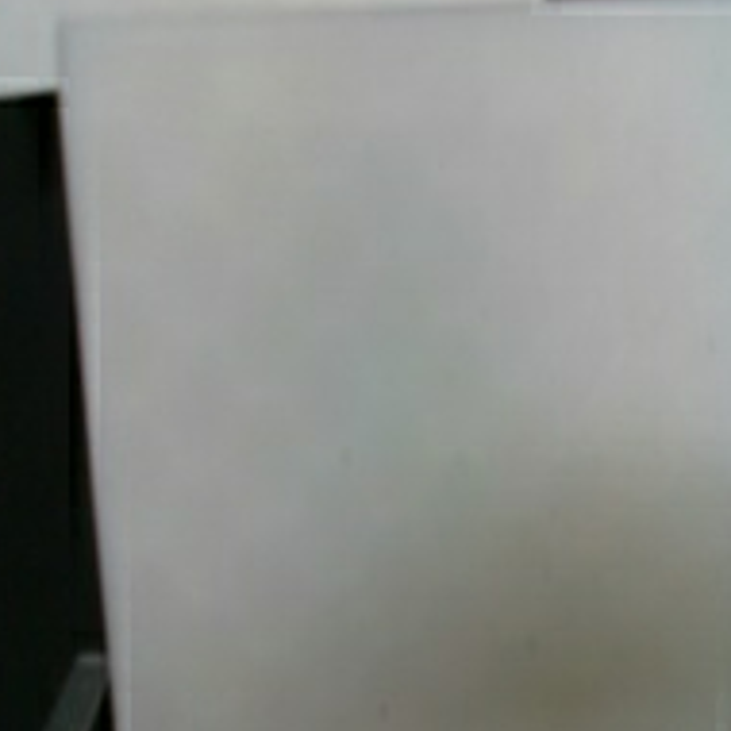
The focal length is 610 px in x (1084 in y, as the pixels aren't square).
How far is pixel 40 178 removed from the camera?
21.3 centimetres

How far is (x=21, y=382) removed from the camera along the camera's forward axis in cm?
22.0

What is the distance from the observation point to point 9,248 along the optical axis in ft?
0.71

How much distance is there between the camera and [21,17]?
0.592ft
